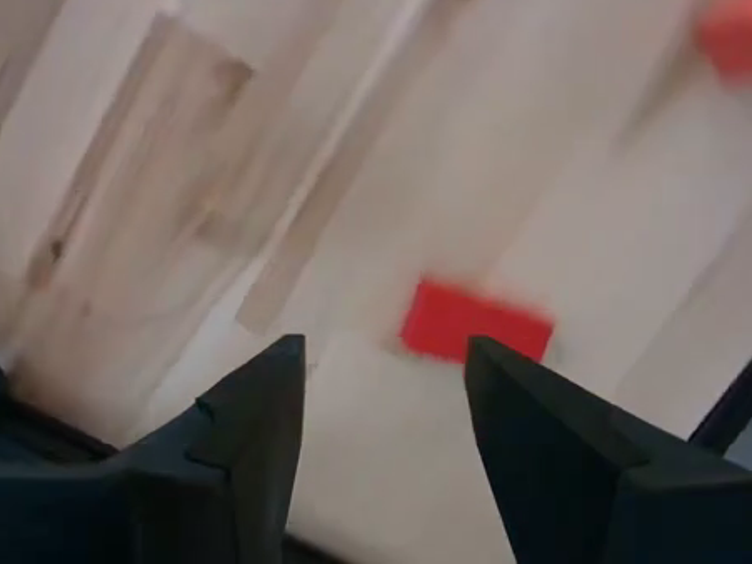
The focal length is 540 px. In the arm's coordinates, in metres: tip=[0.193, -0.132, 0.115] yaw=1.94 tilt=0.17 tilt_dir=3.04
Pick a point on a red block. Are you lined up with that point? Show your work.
Red block: pixel (477, 321)
Going straight down, the gripper lands at: (346, 252)
Gap right in the picture: about 0.059 m
Gap up in the picture: about -0.031 m
Picture right, in the arm's axes = (cos(yaw), sin(yaw)) = (cos(1.94), sin(1.94)) = (-0.361, 0.933)
Picture up, in the arm's axes = (-sin(yaw), cos(yaw)) = (-0.933, -0.361)
Move = gap right * picture right + gap up * picture up = 0.059 * (-0.361, 0.933) + (-0.031) * (-0.933, -0.361) = (0.008, 0.066) m
Target = tip + move = (0.193, -0.132) + (0.008, 0.066) = (0.201, -0.066) m
Distance to move = sqrt(0.008^2 + 0.066^2) = 0.066 m
Lined up (within 0.02 m)? 0.066 >= 0.02, so no
